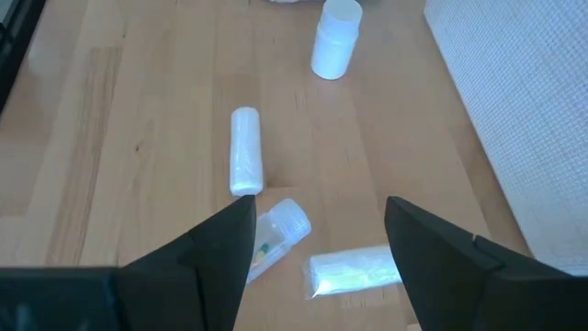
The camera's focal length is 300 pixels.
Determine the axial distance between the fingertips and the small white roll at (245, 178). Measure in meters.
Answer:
0.121 meters
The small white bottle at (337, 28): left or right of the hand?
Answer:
Right
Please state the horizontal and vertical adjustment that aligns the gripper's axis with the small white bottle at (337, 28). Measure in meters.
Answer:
0.028 meters to the right, then 0.077 meters up
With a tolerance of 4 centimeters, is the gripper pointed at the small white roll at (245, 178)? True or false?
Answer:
False
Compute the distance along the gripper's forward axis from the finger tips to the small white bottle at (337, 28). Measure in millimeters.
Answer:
193 millimeters
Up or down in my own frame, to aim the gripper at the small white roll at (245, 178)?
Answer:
Down
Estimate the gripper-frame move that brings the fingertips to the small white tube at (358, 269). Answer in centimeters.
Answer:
3.5 centimeters to the right, then 8.5 centimeters down, then 7.5 centimeters forward
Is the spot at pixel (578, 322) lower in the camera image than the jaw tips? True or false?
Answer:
True
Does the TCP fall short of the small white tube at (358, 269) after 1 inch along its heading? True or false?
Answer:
True
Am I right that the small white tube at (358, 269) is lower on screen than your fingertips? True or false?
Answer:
True
